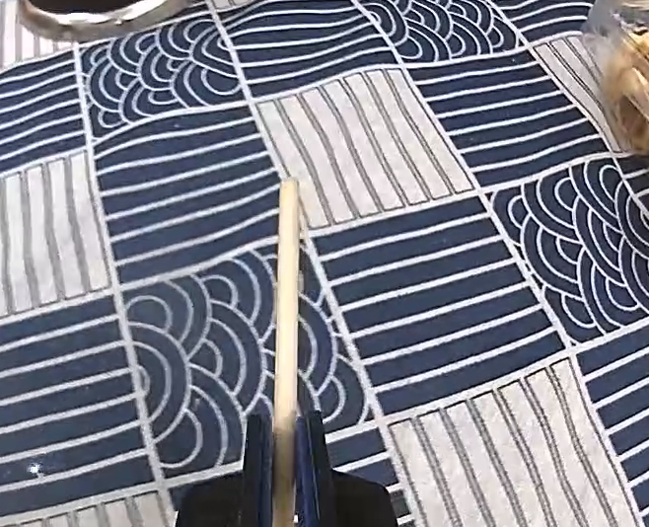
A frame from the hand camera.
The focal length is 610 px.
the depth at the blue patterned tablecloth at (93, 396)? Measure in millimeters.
194 mm
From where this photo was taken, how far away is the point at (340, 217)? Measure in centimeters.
23.3 cm
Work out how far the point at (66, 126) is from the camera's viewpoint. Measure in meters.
0.254 m
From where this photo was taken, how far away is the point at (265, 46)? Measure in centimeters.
28.0 cm
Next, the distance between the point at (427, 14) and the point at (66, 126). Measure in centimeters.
19.0 cm
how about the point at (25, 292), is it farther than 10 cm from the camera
Yep
